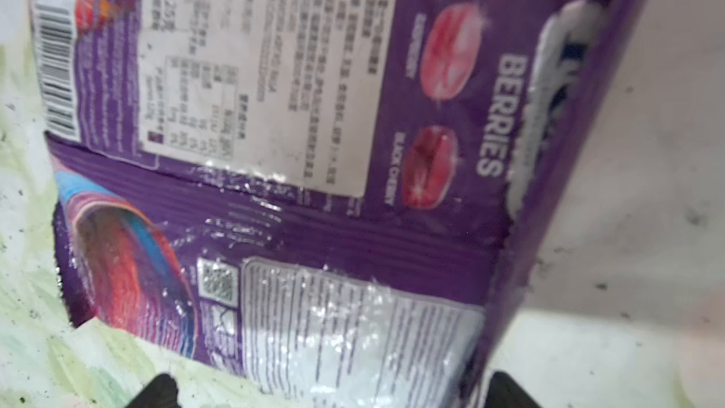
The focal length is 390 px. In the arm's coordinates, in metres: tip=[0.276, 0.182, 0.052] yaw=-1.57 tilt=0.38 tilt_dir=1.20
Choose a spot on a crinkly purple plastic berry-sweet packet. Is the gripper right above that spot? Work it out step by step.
Crinkly purple plastic berry-sweet packet: pixel (297, 142)
Going straight down, the gripper lands at: (365, 301)
Offset right in the image ≈ -0.008 m
Offset up in the image ≈ 0.057 m
Image right, in the arm's axes = (cos(yaw), sin(yaw)) = (cos(-1.57), sin(-1.57)) = (0.001, -1.000)
Image up, in the arm's axes = (-sin(yaw), cos(yaw)) = (1.000, 0.001)
Move = offset right · image right + offset up · image up = -0.008 · (0.001, -1.000) + 0.057 · (1.000, 0.001) = (0.057, 0.008) m
New position = tip + move = (0.276, 0.182) + (0.057, 0.008) = (0.333, 0.190) m
Length of the move = √(0.057² + 0.008²) = 0.058 m
Lined up (within 0.02 m)? 0.058 ≥ 0.02, so no
